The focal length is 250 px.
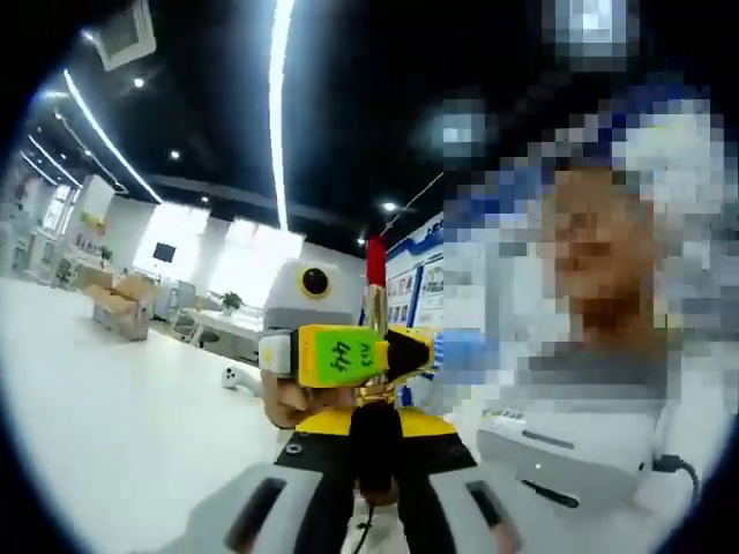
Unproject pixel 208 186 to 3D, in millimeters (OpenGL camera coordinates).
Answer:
(-3331, 2078, -3695)

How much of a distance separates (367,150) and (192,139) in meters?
2.832

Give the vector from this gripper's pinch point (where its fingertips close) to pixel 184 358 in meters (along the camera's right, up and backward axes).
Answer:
(-0.619, -0.171, -0.465)

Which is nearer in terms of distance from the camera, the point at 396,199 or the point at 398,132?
the point at 398,132

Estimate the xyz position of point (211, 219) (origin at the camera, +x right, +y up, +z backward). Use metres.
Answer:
(-3.897, 1.684, -4.685)

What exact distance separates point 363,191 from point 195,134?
9.461ft

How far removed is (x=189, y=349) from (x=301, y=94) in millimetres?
2517

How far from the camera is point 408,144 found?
240.8cm

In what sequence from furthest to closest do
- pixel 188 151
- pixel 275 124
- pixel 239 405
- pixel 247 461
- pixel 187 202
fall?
pixel 187 202, pixel 188 151, pixel 275 124, pixel 239 405, pixel 247 461

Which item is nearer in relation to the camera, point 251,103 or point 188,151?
point 251,103

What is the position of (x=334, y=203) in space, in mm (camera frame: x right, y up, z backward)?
(-697, 1478, -3933)

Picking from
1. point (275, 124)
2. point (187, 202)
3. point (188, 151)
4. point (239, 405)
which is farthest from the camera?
point (187, 202)

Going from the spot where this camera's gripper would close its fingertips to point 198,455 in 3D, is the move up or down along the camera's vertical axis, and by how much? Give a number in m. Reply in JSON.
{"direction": "down", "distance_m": 0.189}

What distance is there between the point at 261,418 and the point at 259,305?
15.798 ft

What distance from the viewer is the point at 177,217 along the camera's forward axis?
14.131ft

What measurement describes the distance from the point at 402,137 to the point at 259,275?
404.1 centimetres

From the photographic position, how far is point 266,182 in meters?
3.600

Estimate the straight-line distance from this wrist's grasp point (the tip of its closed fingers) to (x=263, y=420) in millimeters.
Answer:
446

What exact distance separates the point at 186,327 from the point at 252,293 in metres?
2.726

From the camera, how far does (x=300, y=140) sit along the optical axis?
8.379ft

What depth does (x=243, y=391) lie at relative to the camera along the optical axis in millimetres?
547

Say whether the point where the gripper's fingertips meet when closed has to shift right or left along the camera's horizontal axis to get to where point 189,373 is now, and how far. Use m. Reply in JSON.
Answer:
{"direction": "left", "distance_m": 0.514}

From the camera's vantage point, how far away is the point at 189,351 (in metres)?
0.683

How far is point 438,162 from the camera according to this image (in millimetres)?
2547

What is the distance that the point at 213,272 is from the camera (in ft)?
14.691

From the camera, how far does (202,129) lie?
225.2 centimetres

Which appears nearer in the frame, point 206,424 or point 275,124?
point 206,424
